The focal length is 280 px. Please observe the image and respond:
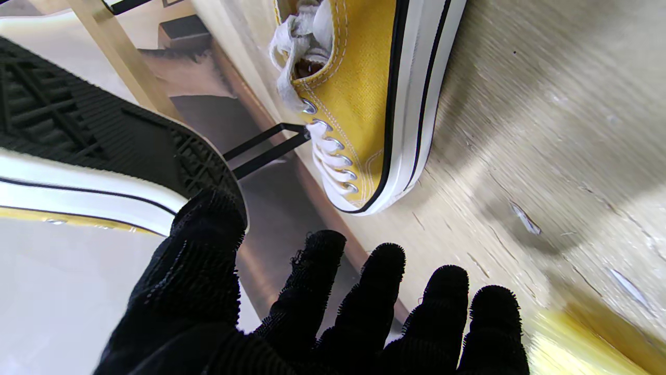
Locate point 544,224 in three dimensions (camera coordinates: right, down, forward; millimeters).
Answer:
(96, 11, 124)

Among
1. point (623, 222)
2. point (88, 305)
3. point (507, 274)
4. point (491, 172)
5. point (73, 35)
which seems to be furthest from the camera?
point (73, 35)

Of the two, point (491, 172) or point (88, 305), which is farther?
point (88, 305)

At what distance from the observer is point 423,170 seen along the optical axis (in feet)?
0.617

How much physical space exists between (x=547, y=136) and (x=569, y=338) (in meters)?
0.104

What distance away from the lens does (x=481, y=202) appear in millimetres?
154

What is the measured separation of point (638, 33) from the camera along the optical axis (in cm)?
6.7

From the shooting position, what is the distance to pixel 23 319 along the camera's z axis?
18.62 inches

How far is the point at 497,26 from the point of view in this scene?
96mm

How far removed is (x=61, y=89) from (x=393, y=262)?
0.553ft

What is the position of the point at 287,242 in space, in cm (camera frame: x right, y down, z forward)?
(-6.8, 8.0, 52.0)

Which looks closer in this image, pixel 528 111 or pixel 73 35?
pixel 528 111

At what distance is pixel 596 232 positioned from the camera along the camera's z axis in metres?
0.104

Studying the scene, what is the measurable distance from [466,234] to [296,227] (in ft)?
1.249

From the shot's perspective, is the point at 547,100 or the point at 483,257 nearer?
the point at 547,100

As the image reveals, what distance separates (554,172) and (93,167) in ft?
0.624

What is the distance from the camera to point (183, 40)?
0.708 m

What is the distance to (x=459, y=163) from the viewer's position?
0.502 ft

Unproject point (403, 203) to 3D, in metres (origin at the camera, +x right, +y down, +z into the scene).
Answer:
(0.068, 0.004, 0.248)

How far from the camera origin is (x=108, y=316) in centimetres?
47.5

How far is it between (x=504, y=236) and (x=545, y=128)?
0.233 ft

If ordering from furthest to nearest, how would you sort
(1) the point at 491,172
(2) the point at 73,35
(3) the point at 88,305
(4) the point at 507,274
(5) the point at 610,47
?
(2) the point at 73,35 > (3) the point at 88,305 > (4) the point at 507,274 > (1) the point at 491,172 > (5) the point at 610,47

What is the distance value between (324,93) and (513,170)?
8.8cm
